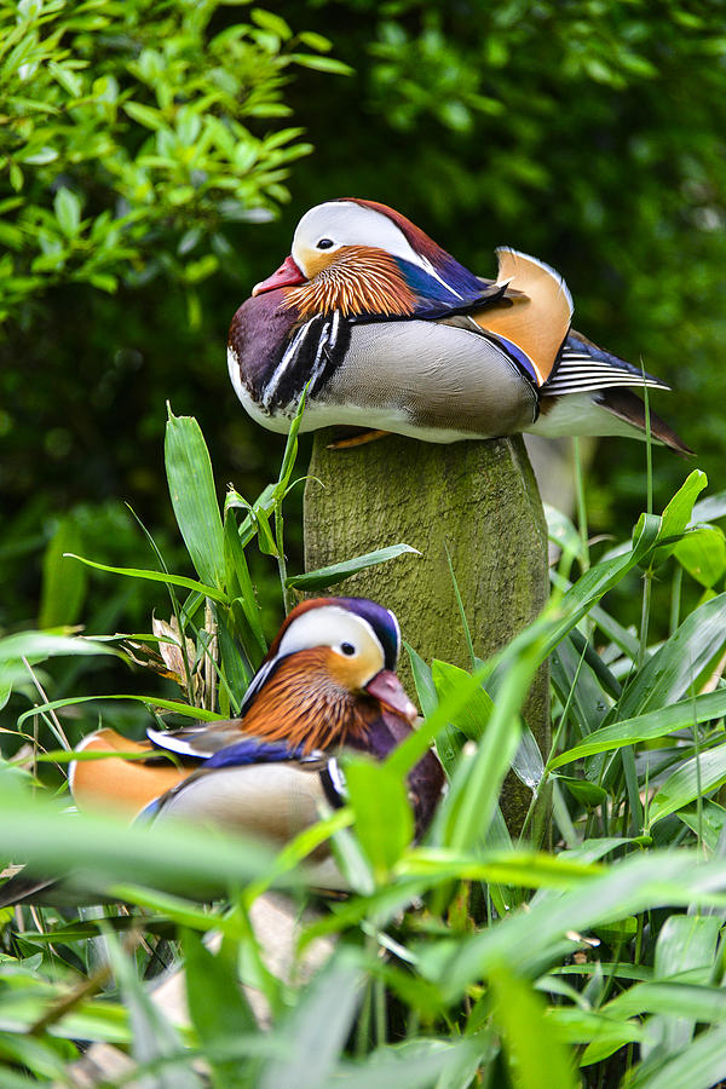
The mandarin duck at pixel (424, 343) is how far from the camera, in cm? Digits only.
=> 111.0
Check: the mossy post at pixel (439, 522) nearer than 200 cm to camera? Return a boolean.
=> True
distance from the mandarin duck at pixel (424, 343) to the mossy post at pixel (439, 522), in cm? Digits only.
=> 15.0
